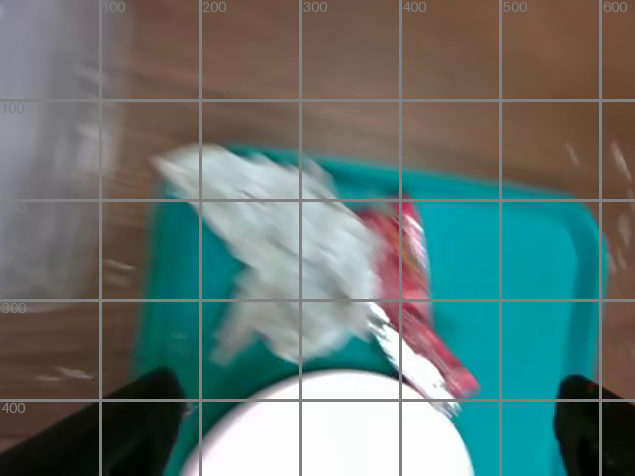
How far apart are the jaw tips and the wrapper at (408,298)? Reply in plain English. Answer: From the fingertips, the distance to the wrapper at (408,298) comes to 18.5 centimeters.
